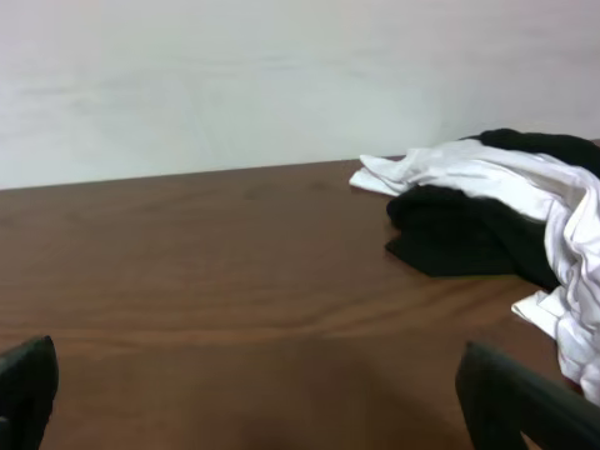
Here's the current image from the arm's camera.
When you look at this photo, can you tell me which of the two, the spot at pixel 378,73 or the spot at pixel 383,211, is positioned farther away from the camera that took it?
the spot at pixel 378,73
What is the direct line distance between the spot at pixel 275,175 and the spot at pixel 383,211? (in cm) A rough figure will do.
about 17 centimetres
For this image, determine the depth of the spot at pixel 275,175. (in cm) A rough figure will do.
about 59 centimetres
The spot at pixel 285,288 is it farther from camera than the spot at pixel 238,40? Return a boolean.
false
